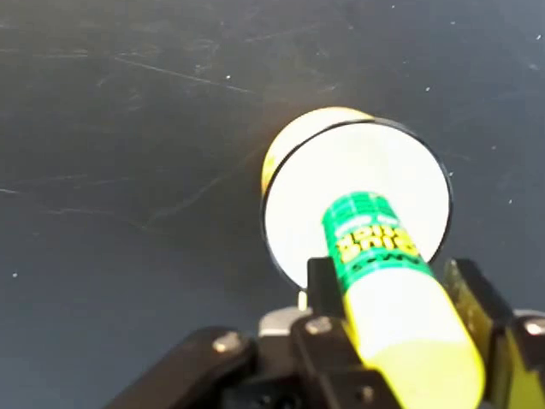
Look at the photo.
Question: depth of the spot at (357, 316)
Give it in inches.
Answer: Estimated at 6.0 in.

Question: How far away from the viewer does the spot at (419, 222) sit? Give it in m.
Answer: I'd estimate 0.308 m.

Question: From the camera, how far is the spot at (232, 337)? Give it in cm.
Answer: That's 12.2 cm.

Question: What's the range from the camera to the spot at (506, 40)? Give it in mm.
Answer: 377 mm.

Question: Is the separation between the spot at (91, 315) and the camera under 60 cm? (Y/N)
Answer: Y.

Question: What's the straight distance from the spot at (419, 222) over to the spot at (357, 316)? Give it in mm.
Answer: 165 mm

